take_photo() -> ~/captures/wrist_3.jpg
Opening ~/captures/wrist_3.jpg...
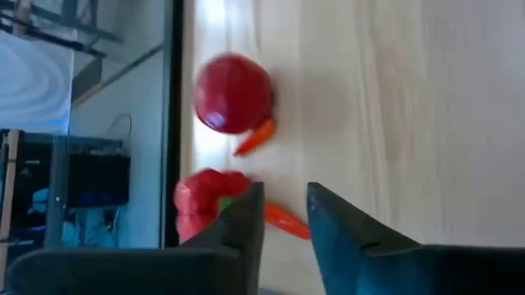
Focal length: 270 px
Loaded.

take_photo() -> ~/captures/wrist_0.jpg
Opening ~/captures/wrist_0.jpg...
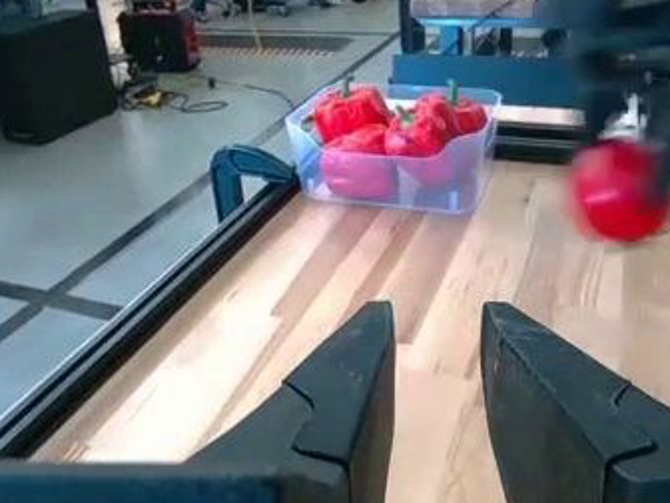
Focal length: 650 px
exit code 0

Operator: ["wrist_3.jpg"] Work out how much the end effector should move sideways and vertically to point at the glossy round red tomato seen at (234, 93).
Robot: Left by 3.3 centimetres, up by 2.7 centimetres
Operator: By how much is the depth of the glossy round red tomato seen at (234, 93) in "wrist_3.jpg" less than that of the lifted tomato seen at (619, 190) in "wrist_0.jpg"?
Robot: 14.4 centimetres
